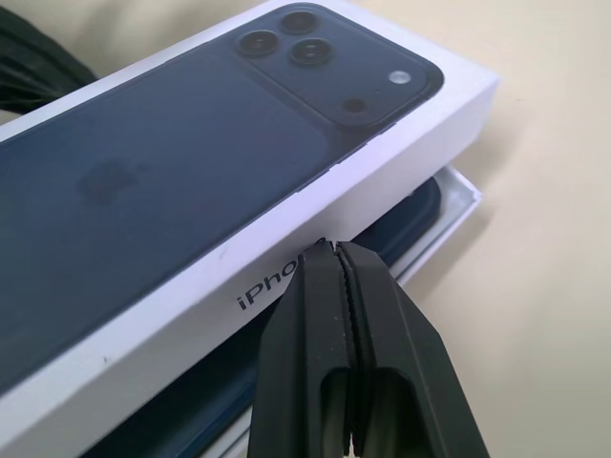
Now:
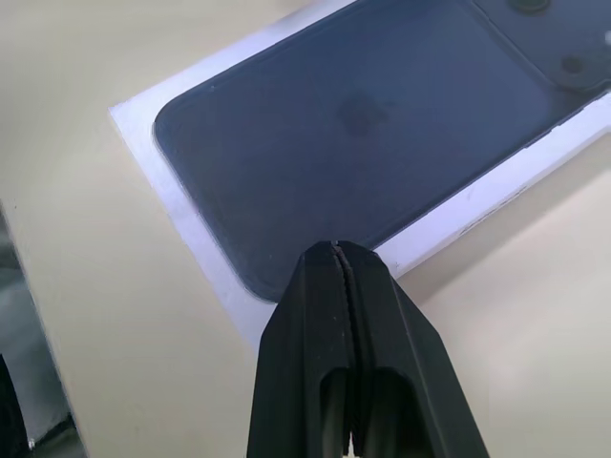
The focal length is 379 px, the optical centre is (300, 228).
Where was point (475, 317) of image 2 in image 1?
out of view
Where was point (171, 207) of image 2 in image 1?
out of view
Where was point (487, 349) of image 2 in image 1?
out of view
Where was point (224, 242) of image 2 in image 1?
out of view
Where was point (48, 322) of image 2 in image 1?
out of view
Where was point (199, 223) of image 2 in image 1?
out of view
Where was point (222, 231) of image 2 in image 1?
out of view
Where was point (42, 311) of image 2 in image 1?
out of view
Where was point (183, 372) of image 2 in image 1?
out of view
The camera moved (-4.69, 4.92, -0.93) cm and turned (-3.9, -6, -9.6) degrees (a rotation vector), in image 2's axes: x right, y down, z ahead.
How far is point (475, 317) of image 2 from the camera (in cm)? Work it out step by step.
Same point in image 1: out of view, so can't triangulate
Depth: about 11.8 cm
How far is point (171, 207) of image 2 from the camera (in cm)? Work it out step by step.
Same point in image 1: out of view, so can't triangulate
Depth: about 11.3 cm
